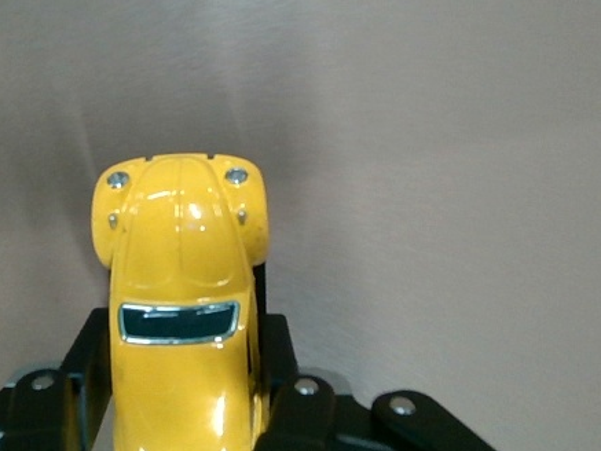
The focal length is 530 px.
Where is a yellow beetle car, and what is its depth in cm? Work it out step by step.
Position in the image: (179, 219)
Endpoints: (109, 319), (256, 319)
Size in the image = 256 - 109 = 147 px
Physical size ≈ 3.8 cm
Depth = focal length * physical size / size in the image = 530 * 3.8 / 147 = 13.7 cm
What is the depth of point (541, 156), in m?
0.179
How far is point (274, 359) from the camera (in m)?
0.131
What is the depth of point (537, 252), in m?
0.184
